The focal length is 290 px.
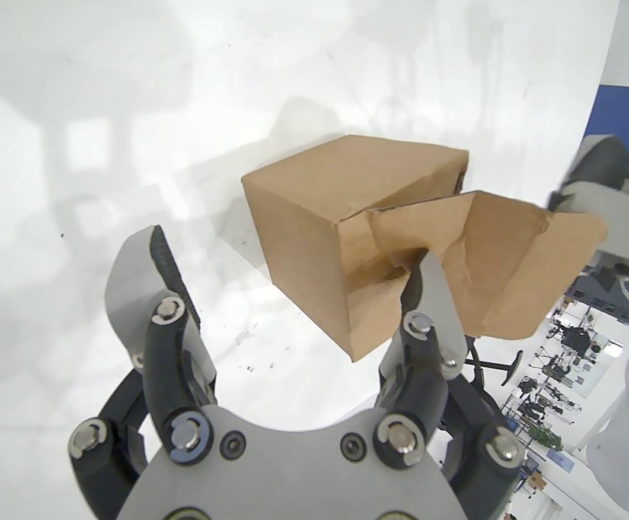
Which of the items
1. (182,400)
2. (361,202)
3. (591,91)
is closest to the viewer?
(182,400)

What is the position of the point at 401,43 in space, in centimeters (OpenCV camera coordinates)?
(5.6, -14.0, 17.7)

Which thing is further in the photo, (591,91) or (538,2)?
(591,91)

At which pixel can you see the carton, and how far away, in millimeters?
[325,213], 101 millimeters

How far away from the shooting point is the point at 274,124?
14.9 cm

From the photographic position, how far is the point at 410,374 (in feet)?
0.248

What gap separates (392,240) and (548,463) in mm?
9562

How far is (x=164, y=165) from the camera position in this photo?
0.409 ft

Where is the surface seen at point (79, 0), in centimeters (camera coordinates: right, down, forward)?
(-8.2, -9.1, 8.2)

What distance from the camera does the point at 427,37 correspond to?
189 millimetres

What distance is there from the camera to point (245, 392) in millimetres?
231

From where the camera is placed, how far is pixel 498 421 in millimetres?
80

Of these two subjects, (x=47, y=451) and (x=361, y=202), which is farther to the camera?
(x=47, y=451)

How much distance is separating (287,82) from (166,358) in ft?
0.464

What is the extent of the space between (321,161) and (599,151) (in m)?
0.109

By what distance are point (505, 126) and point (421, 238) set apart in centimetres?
28.8

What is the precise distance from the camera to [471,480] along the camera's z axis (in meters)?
0.066

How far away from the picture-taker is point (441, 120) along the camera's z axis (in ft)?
0.776
